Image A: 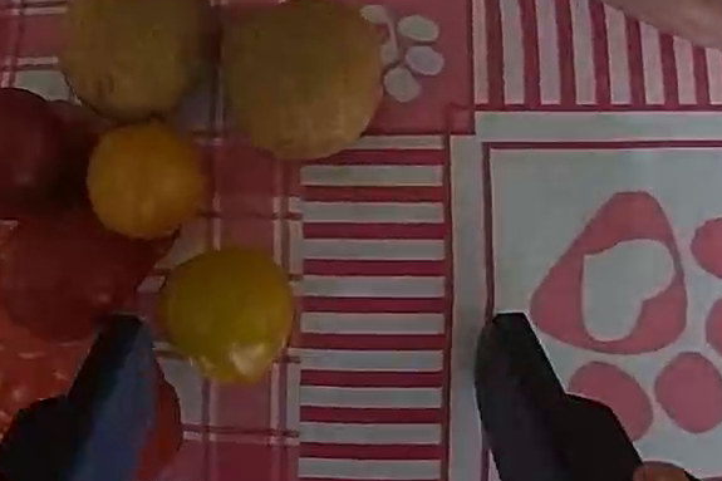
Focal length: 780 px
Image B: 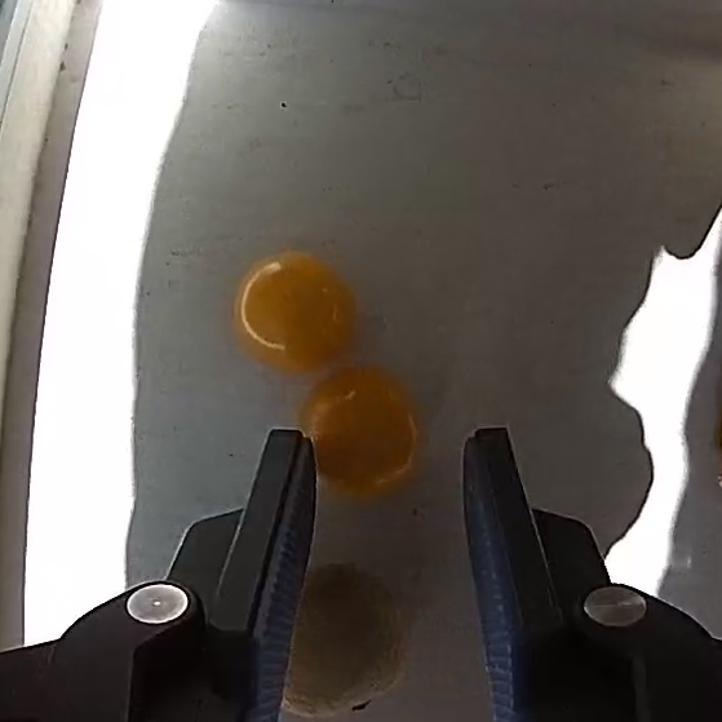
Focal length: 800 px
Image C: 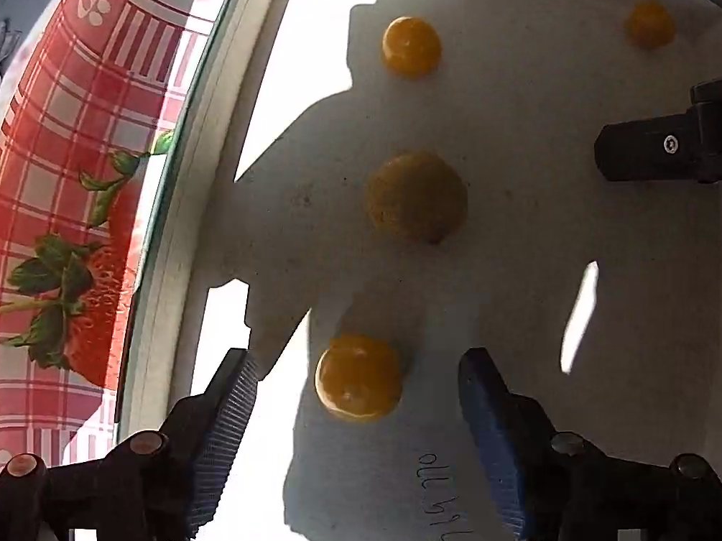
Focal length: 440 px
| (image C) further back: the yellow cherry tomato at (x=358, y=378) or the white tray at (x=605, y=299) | the white tray |
